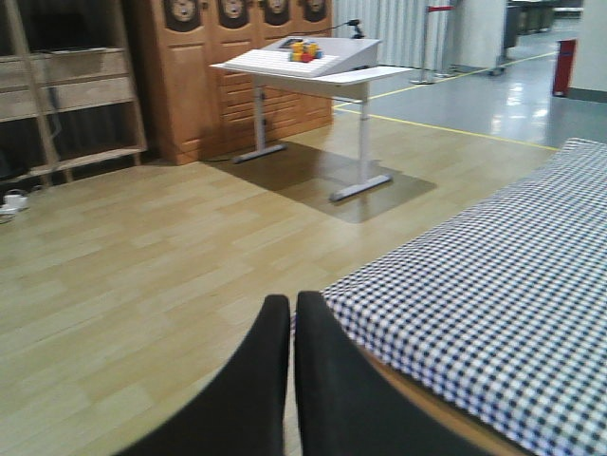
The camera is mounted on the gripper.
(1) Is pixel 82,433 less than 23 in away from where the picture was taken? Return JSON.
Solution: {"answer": false}
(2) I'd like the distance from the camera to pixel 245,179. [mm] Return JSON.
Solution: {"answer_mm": 3026}
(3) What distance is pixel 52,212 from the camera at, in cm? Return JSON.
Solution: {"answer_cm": 265.0}
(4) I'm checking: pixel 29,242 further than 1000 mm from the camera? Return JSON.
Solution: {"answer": true}
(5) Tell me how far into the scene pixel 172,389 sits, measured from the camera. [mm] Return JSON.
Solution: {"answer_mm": 1412}
